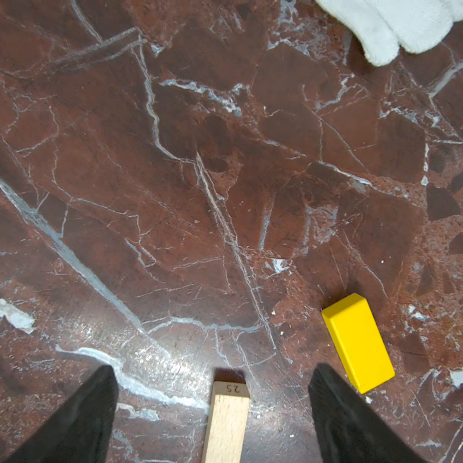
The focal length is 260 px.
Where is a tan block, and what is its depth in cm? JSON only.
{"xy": [225, 426], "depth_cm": 17.8}
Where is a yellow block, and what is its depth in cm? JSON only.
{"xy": [356, 345], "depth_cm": 18.0}
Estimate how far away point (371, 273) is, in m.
0.192
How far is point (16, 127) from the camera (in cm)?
16.4
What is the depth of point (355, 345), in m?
0.180
